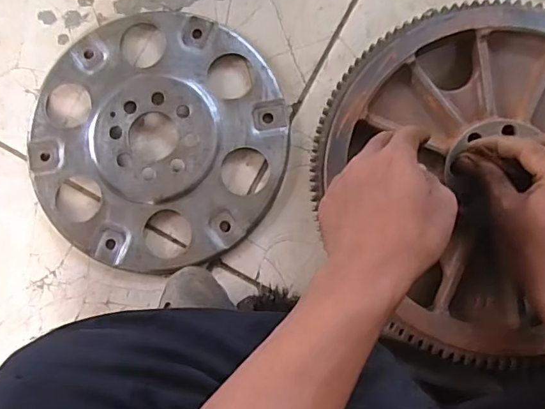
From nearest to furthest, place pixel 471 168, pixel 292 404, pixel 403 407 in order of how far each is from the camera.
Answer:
pixel 292 404 → pixel 403 407 → pixel 471 168

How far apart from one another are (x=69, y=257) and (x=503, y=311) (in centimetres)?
40.9

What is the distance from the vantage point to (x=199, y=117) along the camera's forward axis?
0.49m

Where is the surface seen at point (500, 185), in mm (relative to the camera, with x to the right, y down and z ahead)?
(181, -15, 407)

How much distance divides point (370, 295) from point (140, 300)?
0.28m

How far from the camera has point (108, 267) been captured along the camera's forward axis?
48.6cm

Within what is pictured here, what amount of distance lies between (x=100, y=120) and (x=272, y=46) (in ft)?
0.62

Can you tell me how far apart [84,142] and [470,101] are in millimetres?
371

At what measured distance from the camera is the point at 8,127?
49.6 centimetres

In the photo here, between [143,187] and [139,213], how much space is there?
0.087 feet

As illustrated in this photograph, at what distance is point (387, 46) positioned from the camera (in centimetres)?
46.0

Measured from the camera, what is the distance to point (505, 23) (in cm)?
45.2

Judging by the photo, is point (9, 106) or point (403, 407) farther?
point (9, 106)

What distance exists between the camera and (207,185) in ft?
1.58

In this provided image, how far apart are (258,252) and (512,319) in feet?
0.75

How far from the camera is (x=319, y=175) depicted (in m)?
0.46

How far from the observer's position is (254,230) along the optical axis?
0.49 meters

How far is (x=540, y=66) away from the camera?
1.507ft

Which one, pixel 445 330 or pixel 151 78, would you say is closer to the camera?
pixel 445 330

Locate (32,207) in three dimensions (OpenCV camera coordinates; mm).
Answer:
(-248, 3, 491)

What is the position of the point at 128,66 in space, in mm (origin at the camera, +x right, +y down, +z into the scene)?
(-149, -142, 501)

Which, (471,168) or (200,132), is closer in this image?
(471,168)

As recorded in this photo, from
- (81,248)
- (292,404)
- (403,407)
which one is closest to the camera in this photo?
(292,404)
